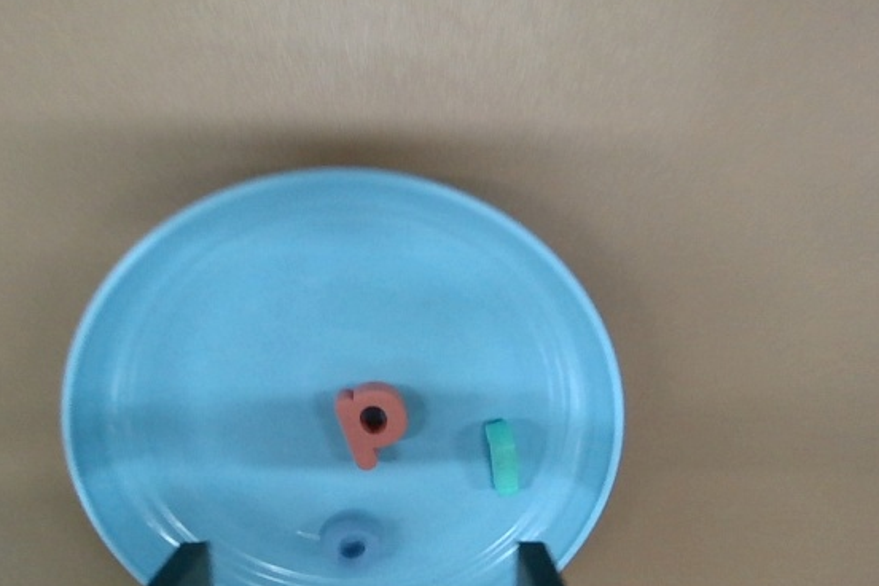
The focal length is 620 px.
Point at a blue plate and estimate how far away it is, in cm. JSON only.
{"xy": [296, 287], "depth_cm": 22.2}
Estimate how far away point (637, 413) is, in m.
0.252
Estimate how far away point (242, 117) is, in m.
0.206
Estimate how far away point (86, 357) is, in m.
0.208
